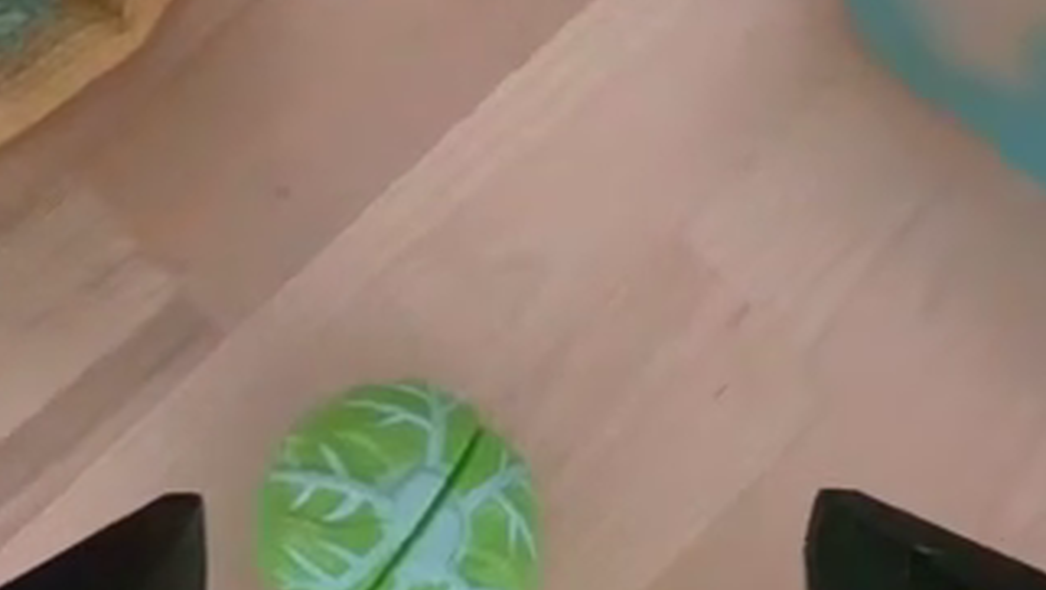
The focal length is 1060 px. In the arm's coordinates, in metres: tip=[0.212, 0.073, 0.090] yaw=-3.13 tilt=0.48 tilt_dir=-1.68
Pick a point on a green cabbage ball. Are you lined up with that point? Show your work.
Green cabbage ball: at (399, 532)
Spot straight below the gripper: (428, 523)
Gap right in the image: about -0.004 m
Gap up in the image: about -0.002 m
Image right, in the arm's axes = (cos(yaw), sin(yaw)) = (cos(-3.13), sin(-3.13)) = (-1.000, -0.012)
Image up, in the arm's axes = (-sin(yaw), cos(yaw)) = (0.012, -1.000)
Move = gap right * image right + gap up * image up = -0.004 * (-1.000, -0.012) + (-0.002) * (0.012, -1.000) = (0.004, 0.002) m
Goal = tip + move = (0.212, 0.073) + (0.004, 0.002) = (0.216, 0.075) m
Length of the move = sqrt(0.004^2 + 0.002^2) = 0.004 m
Lined up (within 0.02 m)? 0.004 < 0.02, so yes
